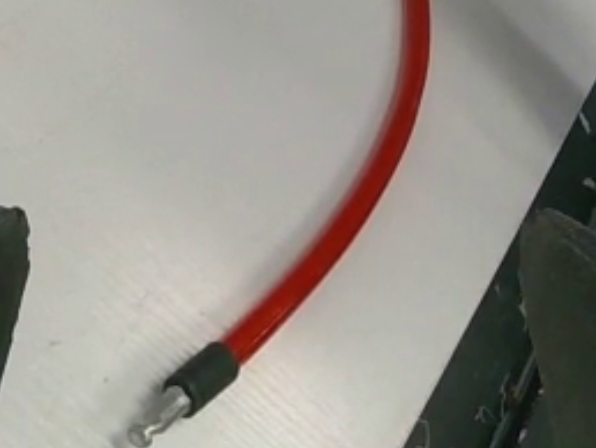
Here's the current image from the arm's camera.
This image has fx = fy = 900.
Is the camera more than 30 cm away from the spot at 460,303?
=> Yep.
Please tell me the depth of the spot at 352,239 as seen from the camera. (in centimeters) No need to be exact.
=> The distance between the lens and the spot at 352,239 is 40 cm.
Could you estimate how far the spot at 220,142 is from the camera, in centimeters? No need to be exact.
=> Looking through the camera, the spot at 220,142 is about 40 cm away.
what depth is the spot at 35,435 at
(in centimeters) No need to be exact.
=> In camera coordinates, the spot at 35,435 has a depth of 31 cm.
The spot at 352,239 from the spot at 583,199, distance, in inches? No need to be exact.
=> The Euclidean distance from the spot at 352,239 to the spot at 583,199 measures 7 in.
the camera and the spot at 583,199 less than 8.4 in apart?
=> Nope.
